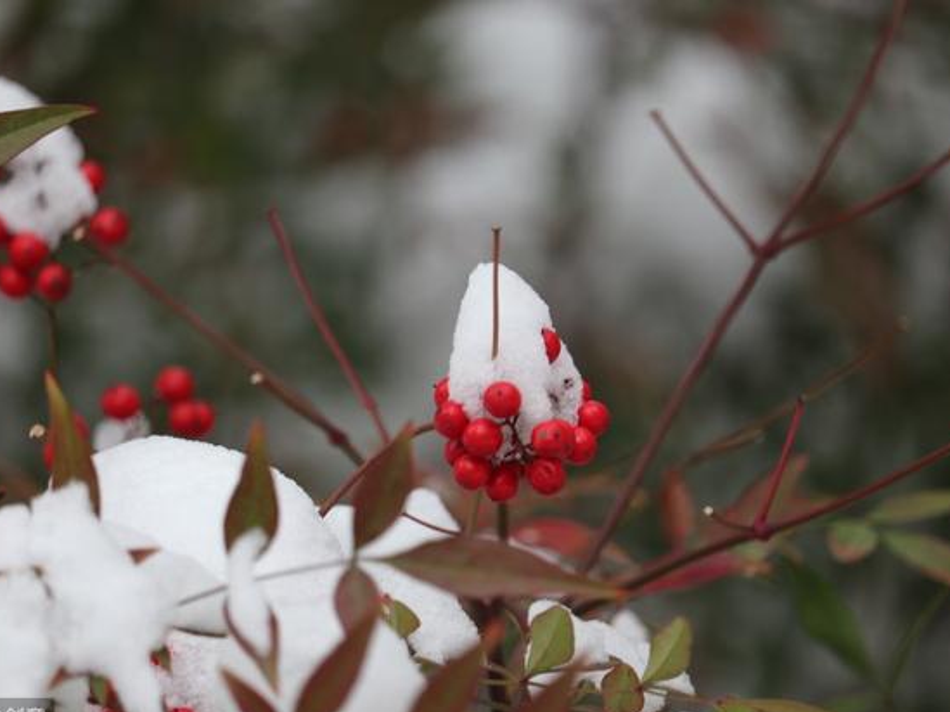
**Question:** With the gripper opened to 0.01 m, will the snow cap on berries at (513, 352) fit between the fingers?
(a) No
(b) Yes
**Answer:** a

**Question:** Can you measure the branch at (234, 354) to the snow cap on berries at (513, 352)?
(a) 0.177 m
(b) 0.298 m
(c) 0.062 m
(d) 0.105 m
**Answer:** d

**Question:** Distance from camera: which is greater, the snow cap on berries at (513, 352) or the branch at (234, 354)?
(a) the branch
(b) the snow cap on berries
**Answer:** a

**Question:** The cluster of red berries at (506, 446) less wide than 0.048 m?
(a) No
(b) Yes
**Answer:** b

